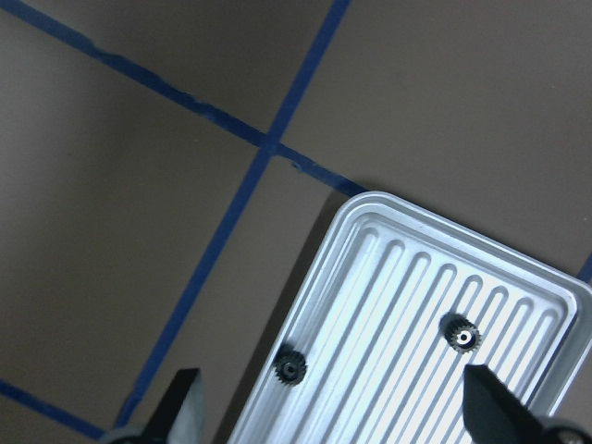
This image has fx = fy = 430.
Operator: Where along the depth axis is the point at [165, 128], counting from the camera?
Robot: 286mm.
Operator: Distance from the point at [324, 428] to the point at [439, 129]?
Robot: 224mm.
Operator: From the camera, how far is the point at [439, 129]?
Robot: 287mm.
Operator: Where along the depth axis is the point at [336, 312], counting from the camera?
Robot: 299mm.
